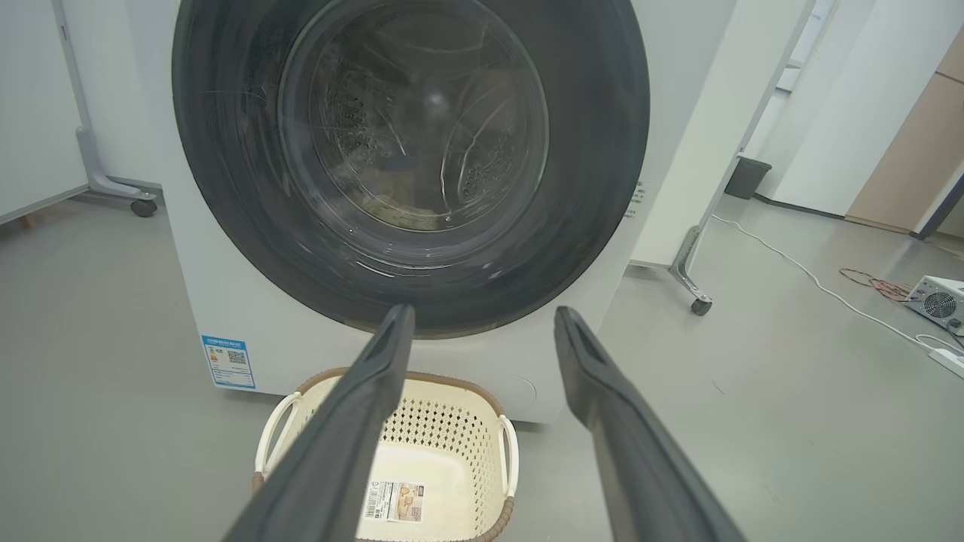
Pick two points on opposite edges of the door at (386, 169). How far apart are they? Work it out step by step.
Actual span: about 46.4 cm
Endpoints: (190, 169), (639, 169)
Span in the image = 639 - 190 = 449 px
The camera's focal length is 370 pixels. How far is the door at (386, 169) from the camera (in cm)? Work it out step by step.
Distance from the camera = focal length * actual span / span in the image = 370 * 46.4 / 449 = 38.2 cm
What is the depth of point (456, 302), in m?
0.456
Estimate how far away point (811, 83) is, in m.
2.659
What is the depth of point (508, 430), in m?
0.470
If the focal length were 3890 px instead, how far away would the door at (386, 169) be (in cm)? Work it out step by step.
Distance from the camera = focal length * actual span / span in the image = 3890 * 46.4 / 449 = 402.0 cm
